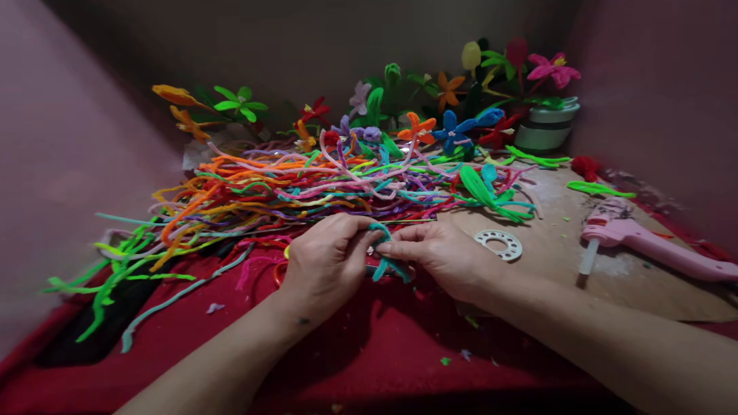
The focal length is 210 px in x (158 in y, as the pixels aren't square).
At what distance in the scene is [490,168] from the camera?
1.061 ft

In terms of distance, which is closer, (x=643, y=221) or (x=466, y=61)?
(x=643, y=221)

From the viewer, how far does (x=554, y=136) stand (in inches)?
14.00

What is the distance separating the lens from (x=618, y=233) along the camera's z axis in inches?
8.35

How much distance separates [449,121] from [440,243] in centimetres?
31.6

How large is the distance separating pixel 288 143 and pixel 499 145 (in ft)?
1.442

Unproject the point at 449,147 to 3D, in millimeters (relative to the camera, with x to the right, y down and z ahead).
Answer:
(150, -148, 388)

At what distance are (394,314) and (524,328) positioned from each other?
0.367ft

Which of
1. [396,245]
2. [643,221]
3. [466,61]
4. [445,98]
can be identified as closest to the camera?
[396,245]

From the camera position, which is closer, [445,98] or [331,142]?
[331,142]

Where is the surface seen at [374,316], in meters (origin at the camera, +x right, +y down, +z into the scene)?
(0.006, 0.147, 0.223)

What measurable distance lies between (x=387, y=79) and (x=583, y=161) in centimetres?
35.8

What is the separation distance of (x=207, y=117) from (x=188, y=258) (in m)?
0.345

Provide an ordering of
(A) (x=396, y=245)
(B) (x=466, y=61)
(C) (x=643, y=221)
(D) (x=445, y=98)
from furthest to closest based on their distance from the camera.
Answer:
1. (D) (x=445, y=98)
2. (B) (x=466, y=61)
3. (C) (x=643, y=221)
4. (A) (x=396, y=245)

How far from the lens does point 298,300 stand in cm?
15.5

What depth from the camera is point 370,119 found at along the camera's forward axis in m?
0.388

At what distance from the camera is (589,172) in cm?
30.5

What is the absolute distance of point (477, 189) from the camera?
287mm

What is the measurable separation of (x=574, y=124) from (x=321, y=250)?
18.90 inches

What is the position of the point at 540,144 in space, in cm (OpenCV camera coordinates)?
(31.1, -15.2, 36.7)

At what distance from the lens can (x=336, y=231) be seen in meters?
0.168

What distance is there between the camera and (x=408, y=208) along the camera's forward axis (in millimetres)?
330
